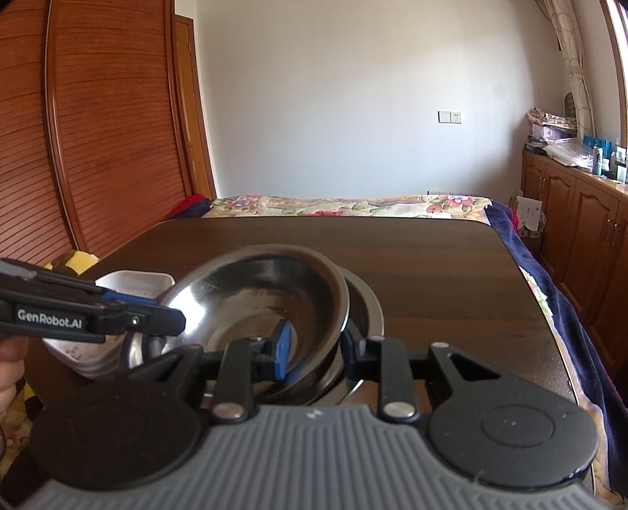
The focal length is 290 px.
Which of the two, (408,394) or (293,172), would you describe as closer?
(408,394)

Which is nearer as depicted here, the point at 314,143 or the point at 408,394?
the point at 408,394

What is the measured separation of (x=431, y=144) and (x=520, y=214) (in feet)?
2.530

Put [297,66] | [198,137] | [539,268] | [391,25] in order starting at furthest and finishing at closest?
1. [198,137]
2. [297,66]
3. [391,25]
4. [539,268]

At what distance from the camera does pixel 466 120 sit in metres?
1.642

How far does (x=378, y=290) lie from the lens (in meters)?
0.288

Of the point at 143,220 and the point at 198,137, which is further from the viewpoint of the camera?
the point at 198,137

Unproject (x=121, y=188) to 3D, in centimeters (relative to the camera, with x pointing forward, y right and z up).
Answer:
(95.4, -78.2, 28.9)

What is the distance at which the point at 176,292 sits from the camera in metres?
0.184

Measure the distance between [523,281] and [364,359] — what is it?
273mm

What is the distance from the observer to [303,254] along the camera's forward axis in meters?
0.181

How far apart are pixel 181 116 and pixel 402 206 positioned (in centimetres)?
115.6

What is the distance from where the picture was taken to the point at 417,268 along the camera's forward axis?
0.316 m

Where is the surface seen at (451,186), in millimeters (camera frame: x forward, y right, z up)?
(1887, 971, 527)

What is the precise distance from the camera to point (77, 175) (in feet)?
2.434

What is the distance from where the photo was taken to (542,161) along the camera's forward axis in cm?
132.1

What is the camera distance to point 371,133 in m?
1.889

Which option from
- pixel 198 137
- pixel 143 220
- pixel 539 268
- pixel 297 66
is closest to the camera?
pixel 539 268

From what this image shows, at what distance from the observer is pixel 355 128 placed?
1897 mm

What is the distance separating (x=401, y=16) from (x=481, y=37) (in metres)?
0.578

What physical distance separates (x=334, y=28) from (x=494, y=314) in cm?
214.8

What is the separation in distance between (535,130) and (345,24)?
1481mm

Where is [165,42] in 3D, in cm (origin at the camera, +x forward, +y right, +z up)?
(98.8, -73.8, 106.6)
